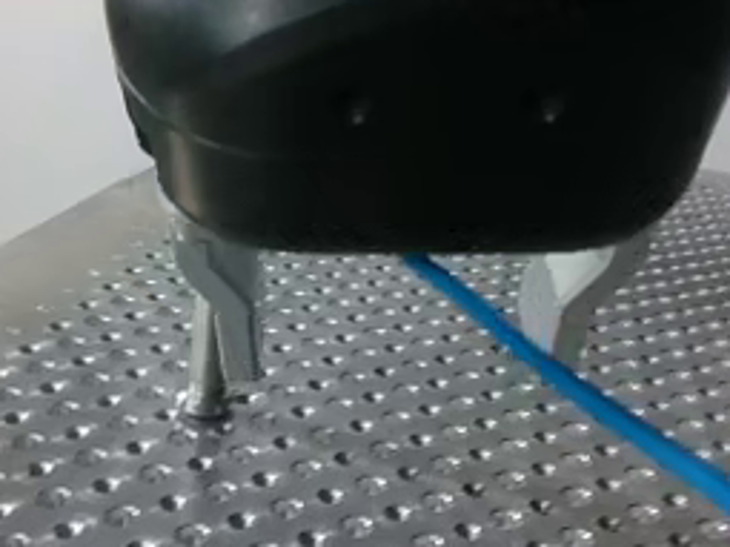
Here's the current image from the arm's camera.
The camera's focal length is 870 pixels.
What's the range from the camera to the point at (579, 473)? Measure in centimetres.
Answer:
27.6 cm
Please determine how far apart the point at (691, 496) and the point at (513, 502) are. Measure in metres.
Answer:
0.060 m
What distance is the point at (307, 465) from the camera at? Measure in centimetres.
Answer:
26.2 cm
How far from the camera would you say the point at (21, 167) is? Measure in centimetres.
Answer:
132.8 cm
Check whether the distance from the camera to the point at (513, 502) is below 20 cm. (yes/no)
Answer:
No
